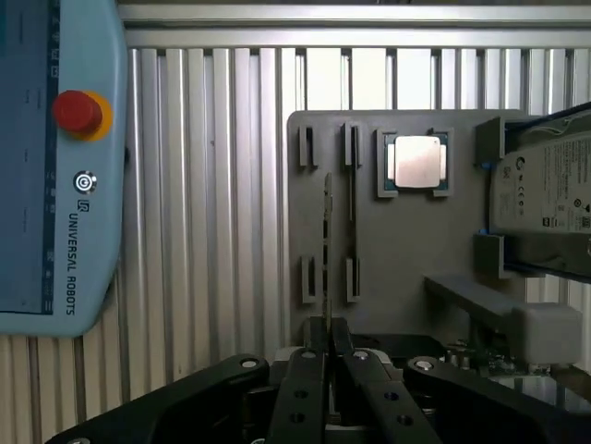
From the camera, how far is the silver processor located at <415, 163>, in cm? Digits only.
29.6
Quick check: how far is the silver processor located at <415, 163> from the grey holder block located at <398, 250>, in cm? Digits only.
7.4
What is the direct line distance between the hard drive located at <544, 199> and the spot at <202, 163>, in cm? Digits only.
26.1
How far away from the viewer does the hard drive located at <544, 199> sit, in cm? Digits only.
24.3
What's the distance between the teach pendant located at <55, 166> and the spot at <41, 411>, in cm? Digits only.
21.5
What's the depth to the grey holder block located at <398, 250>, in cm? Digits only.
31.2
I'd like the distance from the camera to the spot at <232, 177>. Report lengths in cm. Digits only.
31.7
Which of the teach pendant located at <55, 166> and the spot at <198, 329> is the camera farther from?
spot at <198, 329>
